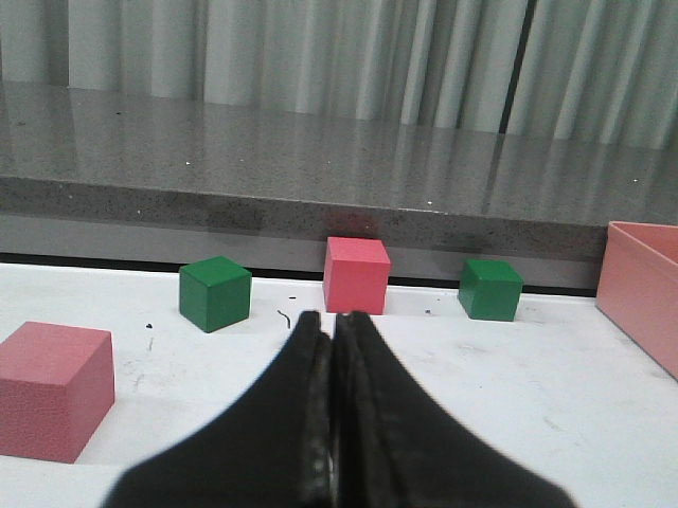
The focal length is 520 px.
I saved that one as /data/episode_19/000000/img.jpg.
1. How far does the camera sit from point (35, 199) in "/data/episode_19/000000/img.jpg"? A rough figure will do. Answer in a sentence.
Point (35, 199) in "/data/episode_19/000000/img.jpg" lies at roughly 530 mm from the camera.
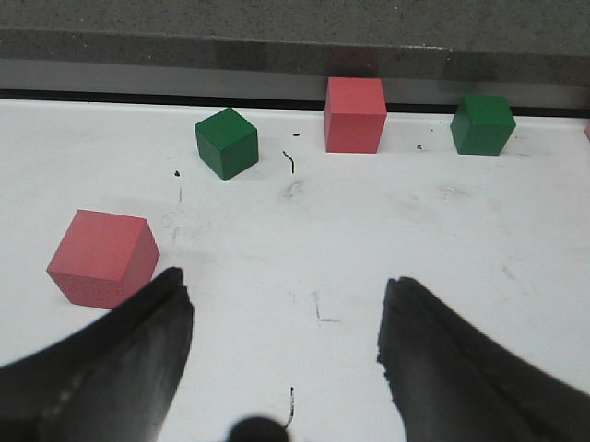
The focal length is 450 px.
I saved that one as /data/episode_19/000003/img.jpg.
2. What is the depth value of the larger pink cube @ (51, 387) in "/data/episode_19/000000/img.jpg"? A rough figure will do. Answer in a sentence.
Looking through the camera, the larger pink cube @ (51, 387) in "/data/episode_19/000000/img.jpg" is about 302 mm away.
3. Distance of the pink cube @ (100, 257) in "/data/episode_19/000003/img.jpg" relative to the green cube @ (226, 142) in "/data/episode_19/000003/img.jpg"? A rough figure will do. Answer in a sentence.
The pink cube @ (100, 257) in "/data/episode_19/000003/img.jpg" lies at a distance from the green cube @ (226, 142) in "/data/episode_19/000003/img.jpg" of about 164 mm.
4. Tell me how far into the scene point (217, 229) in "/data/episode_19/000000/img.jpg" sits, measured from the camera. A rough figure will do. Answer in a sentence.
The depth of point (217, 229) in "/data/episode_19/000000/img.jpg" is 564 mm.
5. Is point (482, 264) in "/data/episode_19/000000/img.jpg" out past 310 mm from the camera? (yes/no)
yes
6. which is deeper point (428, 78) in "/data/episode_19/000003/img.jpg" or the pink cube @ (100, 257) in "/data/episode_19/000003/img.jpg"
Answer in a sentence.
In terms of distance to the camera, between point (428, 78) in "/data/episode_19/000003/img.jpg" and the pink cube @ (100, 257) in "/data/episode_19/000003/img.jpg" the larger belongs to point (428, 78) in "/data/episode_19/000003/img.jpg".
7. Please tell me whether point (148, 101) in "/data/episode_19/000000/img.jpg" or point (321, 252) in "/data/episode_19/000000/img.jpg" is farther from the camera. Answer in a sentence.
Checking point (148, 101) in "/data/episode_19/000000/img.jpg" against point (321, 252) in "/data/episode_19/000000/img.jpg", the farther from the camera turns out to be point (148, 101) in "/data/episode_19/000000/img.jpg".
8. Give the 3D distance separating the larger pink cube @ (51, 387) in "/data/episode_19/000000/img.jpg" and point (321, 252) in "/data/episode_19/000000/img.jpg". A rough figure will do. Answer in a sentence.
Measured in 3D, the distance from the larger pink cube @ (51, 387) in "/data/episode_19/000000/img.jpg" to point (321, 252) in "/data/episode_19/000000/img.jpg" is 327 mm.
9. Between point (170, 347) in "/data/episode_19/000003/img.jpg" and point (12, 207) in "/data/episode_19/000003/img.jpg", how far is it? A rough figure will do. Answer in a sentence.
Point (12, 207) in "/data/episode_19/000003/img.jpg" and point (170, 347) in "/data/episode_19/000003/img.jpg" sit about 430 mm from each other.
